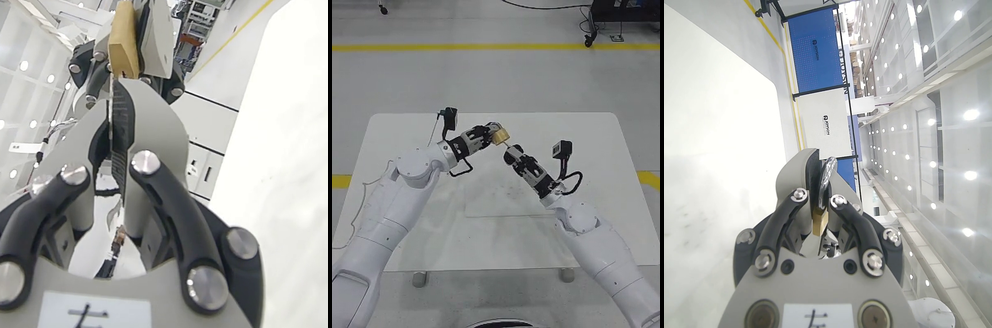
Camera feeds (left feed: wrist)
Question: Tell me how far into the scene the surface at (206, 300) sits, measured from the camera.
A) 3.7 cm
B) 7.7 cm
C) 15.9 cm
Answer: B) 7.7 cm

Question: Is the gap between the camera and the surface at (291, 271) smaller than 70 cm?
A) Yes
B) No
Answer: A) Yes

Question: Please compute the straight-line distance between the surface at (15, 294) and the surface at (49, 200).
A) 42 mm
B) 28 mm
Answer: B) 28 mm

